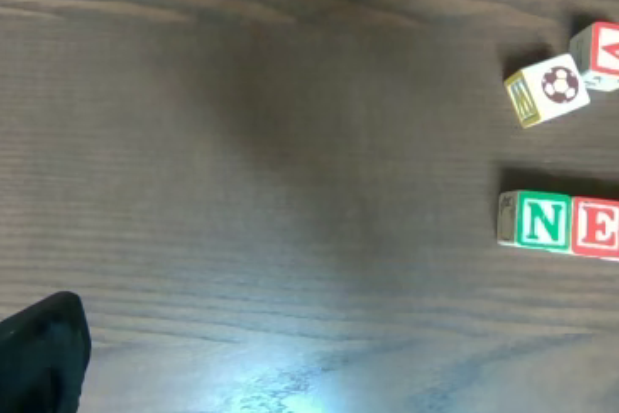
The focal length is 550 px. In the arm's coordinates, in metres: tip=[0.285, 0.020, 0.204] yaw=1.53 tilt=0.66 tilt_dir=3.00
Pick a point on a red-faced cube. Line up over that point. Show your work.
Red-faced cube: pixel (609, 44)
Going straight down, the gripper lands at: (317, 267)
Error right in the picture ≈ 0.159 m
Error up in the picture ≈ 0.123 m
Picture right, in the arm's axes = (cos(yaw), sin(yaw)) = (cos(1.53), sin(1.53)) = (0.041, 0.999)
Picture up, in the arm's axes = (-sin(yaw), cos(yaw)) = (-0.999, 0.041)
Move = error right × picture right + error up × picture up = 0.159 × (0.041, 0.999) + 0.123 × (-0.999, 0.041) = (-0.116, 0.164) m
Goal = tip + move = (0.285, 0.020) + (-0.116, 0.164) = (0.169, 0.184) m
Length of the move = √((-0.116)² + 0.164²) = 0.201 m
Lined up before the move (within 0.02 m)? 0.201 ≥ 0.02, so no
